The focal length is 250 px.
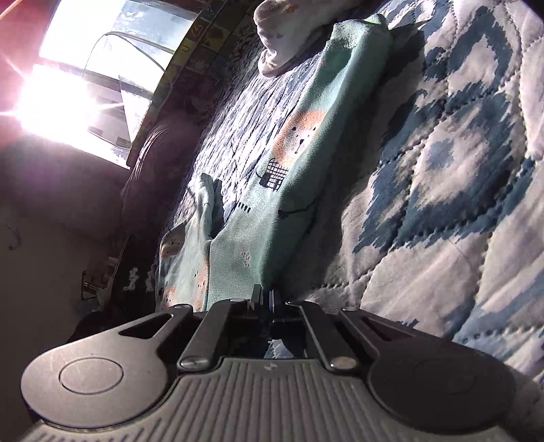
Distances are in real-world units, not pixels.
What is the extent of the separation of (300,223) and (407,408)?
0.115 meters

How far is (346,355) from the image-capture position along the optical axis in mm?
61

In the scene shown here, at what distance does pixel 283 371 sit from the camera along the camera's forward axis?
2.26 inches

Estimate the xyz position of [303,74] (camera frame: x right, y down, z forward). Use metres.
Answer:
(0.040, -0.183, 0.258)

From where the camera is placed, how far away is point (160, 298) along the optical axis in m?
0.423

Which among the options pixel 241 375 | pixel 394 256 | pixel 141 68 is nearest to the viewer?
pixel 241 375

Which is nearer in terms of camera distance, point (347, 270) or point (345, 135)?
point (347, 270)

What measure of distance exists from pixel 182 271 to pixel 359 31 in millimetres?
381

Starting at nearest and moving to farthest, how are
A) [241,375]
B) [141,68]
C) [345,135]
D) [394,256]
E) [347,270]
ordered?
[241,375]
[394,256]
[347,270]
[345,135]
[141,68]

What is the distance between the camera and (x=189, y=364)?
0.057 m

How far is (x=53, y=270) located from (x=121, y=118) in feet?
4.500

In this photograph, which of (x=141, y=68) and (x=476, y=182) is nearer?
(x=476, y=182)

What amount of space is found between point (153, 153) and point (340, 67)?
4.112ft

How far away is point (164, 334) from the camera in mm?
70

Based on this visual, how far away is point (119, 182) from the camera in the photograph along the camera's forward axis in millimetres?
1784

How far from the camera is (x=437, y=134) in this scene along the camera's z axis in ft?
0.278

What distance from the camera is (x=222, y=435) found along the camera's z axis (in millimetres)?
36

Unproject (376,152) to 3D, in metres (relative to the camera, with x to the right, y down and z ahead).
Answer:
(0.054, -0.039, 0.116)

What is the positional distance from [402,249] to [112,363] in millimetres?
103

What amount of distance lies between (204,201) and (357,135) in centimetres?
27.3

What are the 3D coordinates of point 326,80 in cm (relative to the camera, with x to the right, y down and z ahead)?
(4.5, -11.7, 17.2)

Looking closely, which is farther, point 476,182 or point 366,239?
point 366,239

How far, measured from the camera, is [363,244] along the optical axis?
0.105 meters
